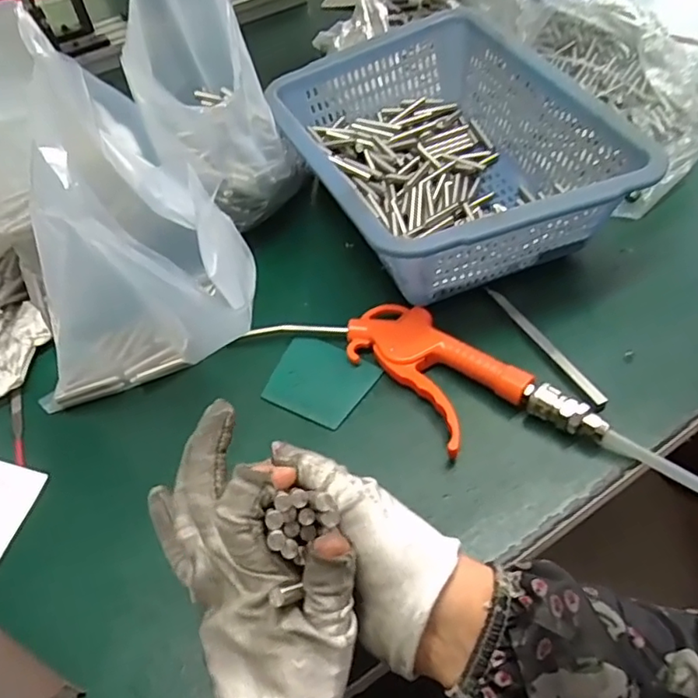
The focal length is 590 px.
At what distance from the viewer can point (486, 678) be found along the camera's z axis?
0.245m

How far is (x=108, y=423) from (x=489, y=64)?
0.484 metres

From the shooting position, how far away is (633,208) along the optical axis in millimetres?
542

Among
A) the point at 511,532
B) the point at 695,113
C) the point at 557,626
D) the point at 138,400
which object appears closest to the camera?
the point at 557,626

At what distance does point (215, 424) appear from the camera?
274 mm

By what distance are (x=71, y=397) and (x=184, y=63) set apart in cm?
32.0

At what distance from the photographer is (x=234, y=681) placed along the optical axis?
252 mm

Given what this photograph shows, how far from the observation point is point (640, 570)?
1.106 meters

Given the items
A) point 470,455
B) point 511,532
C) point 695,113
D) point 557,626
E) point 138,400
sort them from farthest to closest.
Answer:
point 695,113, point 138,400, point 470,455, point 511,532, point 557,626

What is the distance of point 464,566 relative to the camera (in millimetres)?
258

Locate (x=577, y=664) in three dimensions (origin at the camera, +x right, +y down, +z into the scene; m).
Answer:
(0.090, 0.124, 0.229)

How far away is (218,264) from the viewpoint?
13.38 inches

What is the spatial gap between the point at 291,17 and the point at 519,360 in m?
0.819

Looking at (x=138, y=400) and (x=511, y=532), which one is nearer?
(x=511, y=532)

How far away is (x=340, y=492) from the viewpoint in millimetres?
261

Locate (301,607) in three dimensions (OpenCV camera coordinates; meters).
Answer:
(-0.020, 0.109, 0.245)

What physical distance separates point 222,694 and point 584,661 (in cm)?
15.2

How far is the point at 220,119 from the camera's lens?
16.36 inches

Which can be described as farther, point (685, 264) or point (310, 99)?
point (310, 99)

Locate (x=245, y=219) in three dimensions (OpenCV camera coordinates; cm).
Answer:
(-9.6, -12.1, 54.5)

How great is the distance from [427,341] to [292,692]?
25.7 centimetres

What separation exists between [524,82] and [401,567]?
0.465 m

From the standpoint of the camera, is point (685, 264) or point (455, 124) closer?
point (685, 264)
